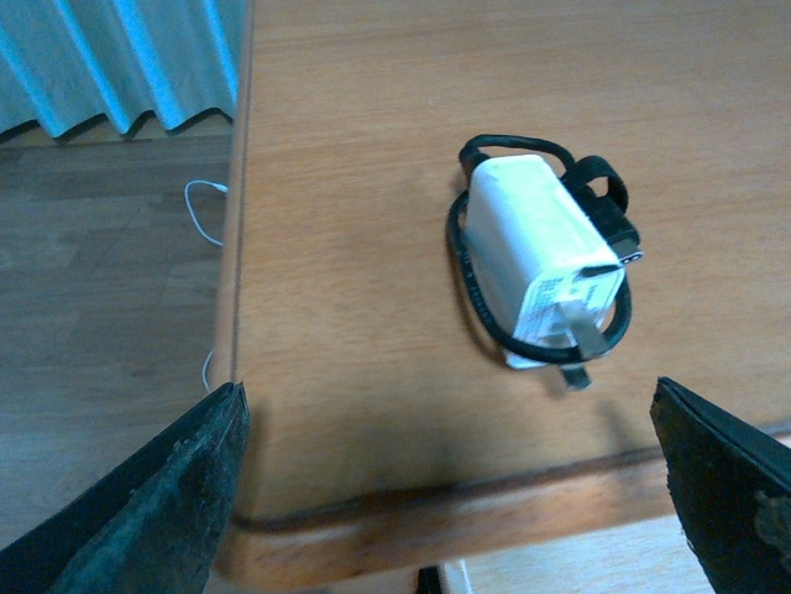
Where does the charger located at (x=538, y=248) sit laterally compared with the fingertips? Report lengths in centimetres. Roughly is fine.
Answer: right: 2 cm
